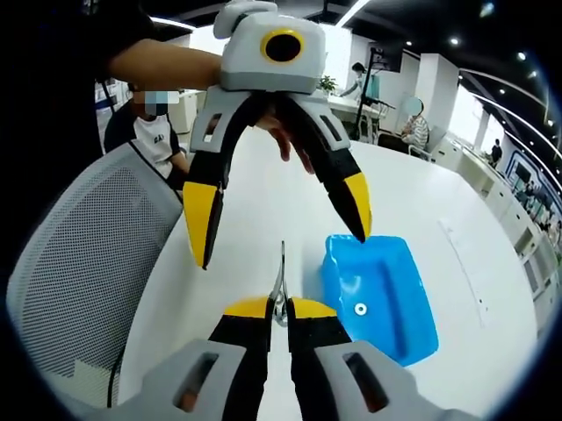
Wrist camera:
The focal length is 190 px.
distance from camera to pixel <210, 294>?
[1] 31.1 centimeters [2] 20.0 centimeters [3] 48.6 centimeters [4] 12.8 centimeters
[2]
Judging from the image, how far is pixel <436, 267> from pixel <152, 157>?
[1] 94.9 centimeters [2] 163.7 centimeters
[1]
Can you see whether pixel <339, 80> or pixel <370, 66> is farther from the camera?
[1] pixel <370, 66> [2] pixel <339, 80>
[2]
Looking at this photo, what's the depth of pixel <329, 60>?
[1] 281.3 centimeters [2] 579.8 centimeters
[1]
